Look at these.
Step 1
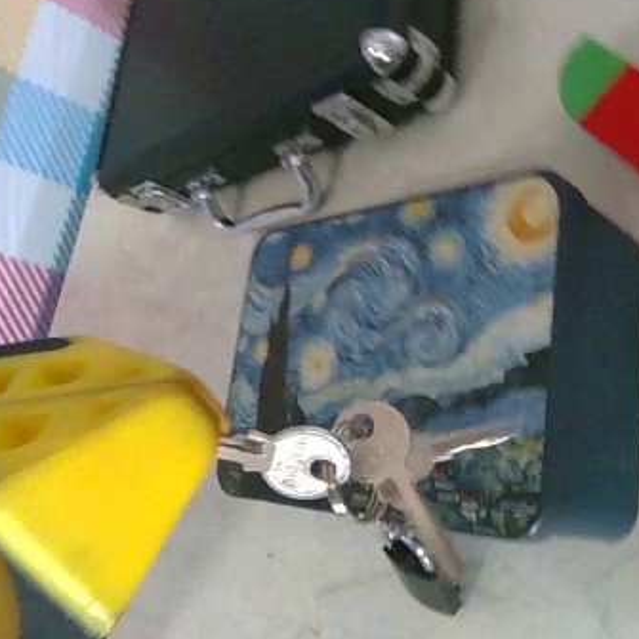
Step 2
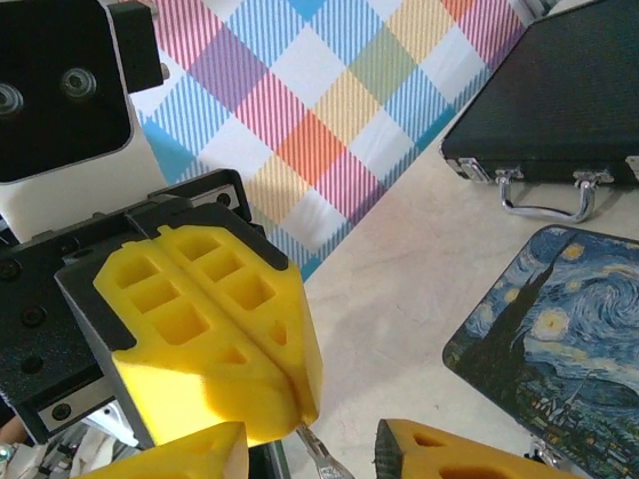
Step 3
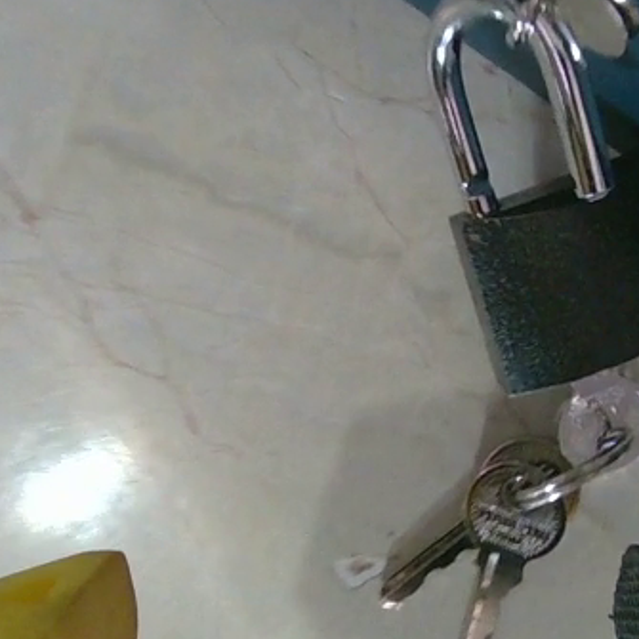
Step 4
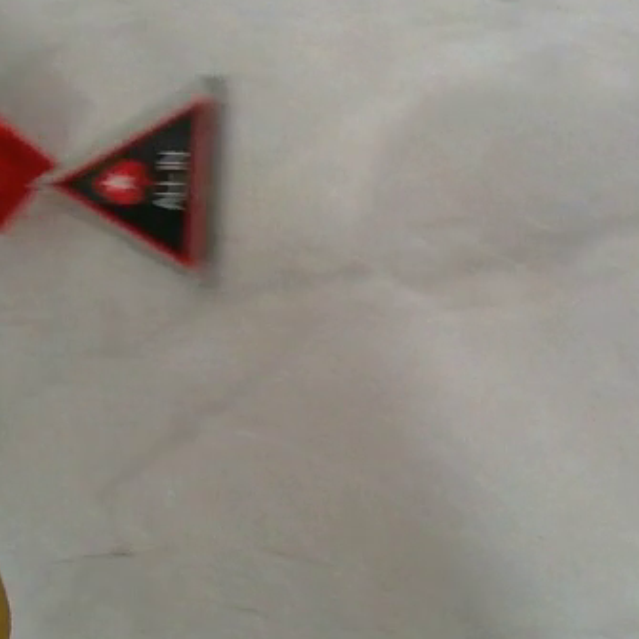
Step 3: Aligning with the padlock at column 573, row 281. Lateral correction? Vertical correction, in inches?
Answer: 1.1 inches right / 1.1 inches up
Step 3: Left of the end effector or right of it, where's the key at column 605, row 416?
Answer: right
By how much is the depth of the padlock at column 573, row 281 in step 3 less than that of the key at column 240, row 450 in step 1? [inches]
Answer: 1.1 inches
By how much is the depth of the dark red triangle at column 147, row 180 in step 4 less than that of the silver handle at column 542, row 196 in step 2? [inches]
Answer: 8.3 inches
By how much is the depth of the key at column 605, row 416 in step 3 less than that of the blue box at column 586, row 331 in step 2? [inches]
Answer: 5.3 inches
